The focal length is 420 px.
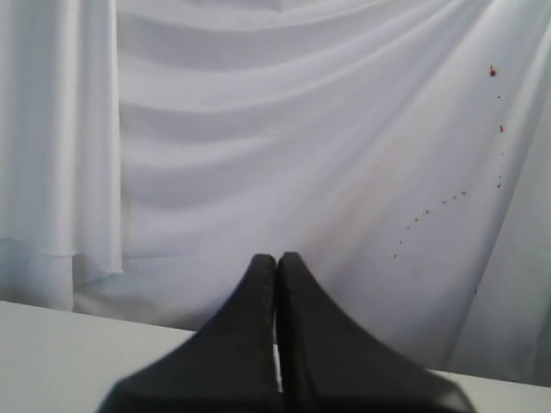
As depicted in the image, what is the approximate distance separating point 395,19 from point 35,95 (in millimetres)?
652

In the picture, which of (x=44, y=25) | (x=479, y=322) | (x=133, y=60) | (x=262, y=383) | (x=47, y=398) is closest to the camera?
(x=262, y=383)

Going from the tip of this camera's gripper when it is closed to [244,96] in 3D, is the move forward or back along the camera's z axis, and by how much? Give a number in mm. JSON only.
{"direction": "forward", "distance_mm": 682}

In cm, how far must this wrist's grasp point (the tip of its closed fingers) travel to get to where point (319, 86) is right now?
72.1

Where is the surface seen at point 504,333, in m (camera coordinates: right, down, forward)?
(0.498, 0.316, 0.928)

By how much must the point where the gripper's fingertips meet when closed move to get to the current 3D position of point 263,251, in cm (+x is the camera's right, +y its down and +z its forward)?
(-2.2, 10.1, 75.3)

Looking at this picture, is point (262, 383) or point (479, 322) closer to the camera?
point (262, 383)

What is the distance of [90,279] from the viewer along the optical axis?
34.61 inches

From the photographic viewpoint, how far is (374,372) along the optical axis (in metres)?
0.060

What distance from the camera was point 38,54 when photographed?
0.723 m

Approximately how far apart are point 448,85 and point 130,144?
626 mm

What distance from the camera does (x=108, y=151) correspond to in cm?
79.1

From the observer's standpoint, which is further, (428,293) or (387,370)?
(428,293)

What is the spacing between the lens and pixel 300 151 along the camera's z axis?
83.8 centimetres

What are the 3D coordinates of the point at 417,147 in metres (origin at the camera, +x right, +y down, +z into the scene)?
(0.287, -0.080, 0.853)

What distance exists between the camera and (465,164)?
2.828ft

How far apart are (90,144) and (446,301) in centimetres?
78.4

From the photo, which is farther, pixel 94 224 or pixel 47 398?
pixel 94 224

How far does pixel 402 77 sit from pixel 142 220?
0.588 m

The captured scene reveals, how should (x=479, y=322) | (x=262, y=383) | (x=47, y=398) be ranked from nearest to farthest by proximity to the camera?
(x=262, y=383), (x=47, y=398), (x=479, y=322)

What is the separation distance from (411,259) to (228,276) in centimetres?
38.1

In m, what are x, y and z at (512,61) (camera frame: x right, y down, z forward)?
(0.457, -0.241, 0.819)

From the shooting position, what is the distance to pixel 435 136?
2.791 feet

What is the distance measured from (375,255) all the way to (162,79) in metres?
0.549

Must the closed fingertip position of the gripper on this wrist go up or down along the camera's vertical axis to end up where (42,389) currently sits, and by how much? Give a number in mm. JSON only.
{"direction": "down", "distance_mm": 224}

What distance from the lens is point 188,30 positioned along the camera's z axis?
0.758 meters

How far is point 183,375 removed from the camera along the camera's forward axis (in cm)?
5.8
